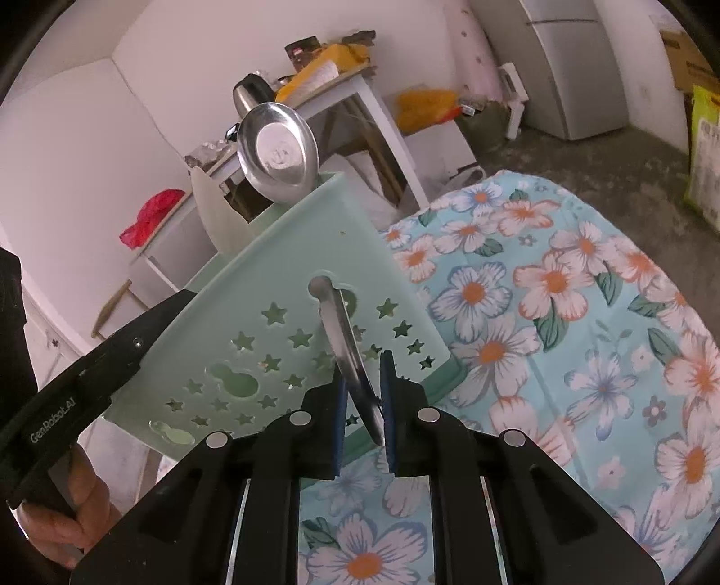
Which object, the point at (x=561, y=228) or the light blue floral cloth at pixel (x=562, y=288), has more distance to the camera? point at (x=561, y=228)
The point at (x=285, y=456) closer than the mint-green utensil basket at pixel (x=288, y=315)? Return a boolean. True
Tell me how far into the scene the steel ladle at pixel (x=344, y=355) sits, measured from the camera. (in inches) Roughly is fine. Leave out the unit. 4
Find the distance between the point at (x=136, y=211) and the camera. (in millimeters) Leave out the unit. 1338
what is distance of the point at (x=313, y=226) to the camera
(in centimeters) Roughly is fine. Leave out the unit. 9
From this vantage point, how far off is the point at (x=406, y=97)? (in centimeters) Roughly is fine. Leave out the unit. 143
